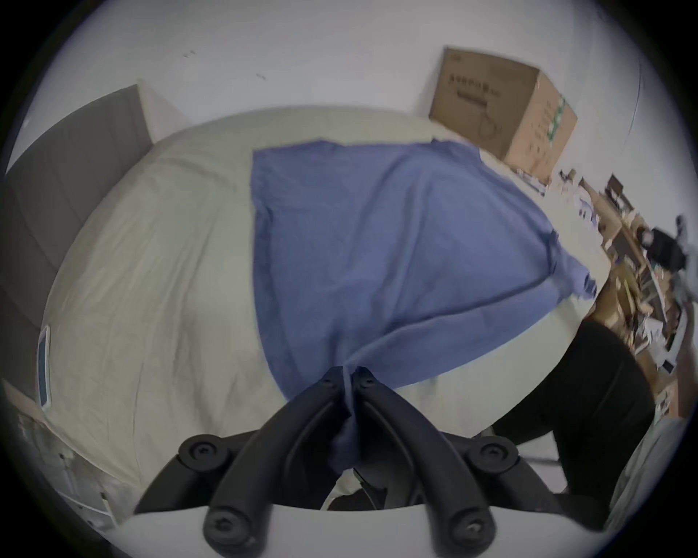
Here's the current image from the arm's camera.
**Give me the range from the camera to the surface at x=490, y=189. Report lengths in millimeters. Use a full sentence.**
Looking through the camera, the surface at x=490, y=189 is about 369 millimeters away.

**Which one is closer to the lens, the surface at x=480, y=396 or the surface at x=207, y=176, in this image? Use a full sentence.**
Between the surface at x=207, y=176 and the surface at x=480, y=396, the nearer to the camera turns out to be the surface at x=480, y=396.

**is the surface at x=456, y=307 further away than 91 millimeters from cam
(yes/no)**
Yes

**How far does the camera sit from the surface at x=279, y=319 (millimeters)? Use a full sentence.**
The depth of the surface at x=279, y=319 is 161 millimeters.

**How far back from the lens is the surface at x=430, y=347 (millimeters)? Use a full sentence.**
In this image, the depth of the surface at x=430, y=347 is roughly 150 millimeters.

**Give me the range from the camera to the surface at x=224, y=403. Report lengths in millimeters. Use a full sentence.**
From where the picture was taken, the surface at x=224, y=403 is about 119 millimeters away.

